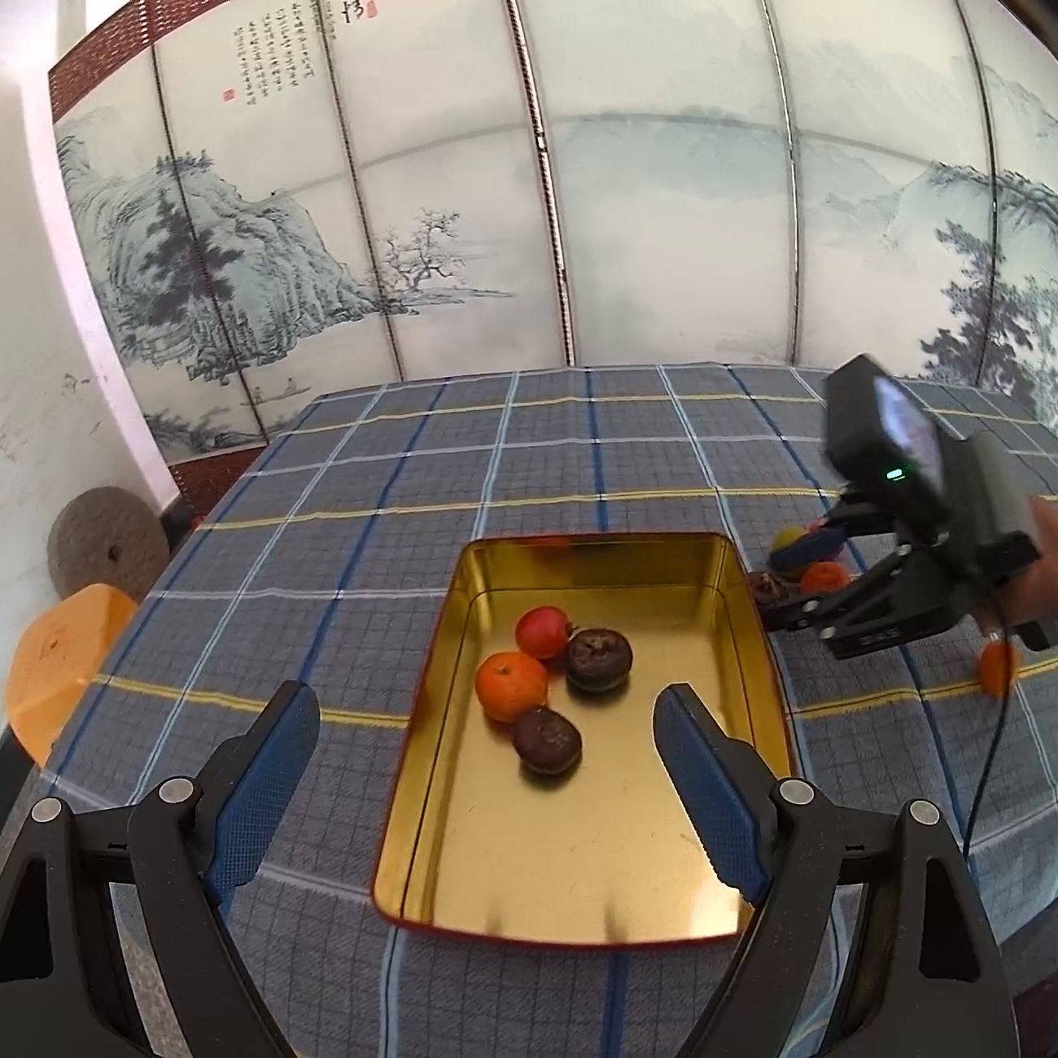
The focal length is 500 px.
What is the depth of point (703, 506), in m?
0.392
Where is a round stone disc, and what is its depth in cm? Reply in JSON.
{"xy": [108, 554], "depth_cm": 126.6}
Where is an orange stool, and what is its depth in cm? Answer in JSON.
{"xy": [63, 652], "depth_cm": 61.9}
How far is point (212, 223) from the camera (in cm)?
98.0
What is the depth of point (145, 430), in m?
1.438
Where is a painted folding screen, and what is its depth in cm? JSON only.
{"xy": [564, 245], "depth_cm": 82.3}
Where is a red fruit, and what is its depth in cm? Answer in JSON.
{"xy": [541, 633], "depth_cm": 28.9}
